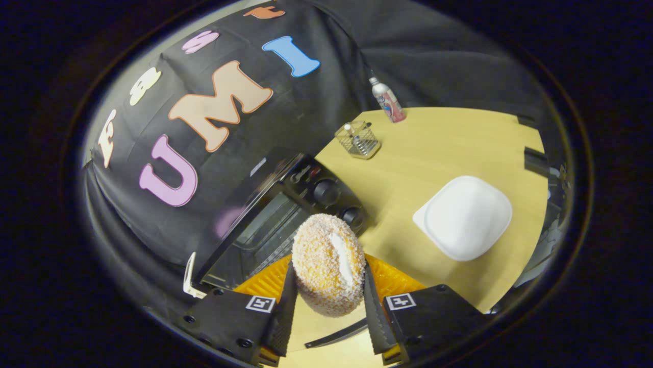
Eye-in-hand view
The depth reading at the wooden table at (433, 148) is 33.4cm.
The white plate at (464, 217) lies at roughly 19.2cm from the camera.
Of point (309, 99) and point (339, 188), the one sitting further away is point (309, 99).
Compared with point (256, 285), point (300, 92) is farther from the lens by 50.6cm.
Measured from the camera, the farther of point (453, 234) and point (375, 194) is point (375, 194).
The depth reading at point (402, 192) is 31.2cm.
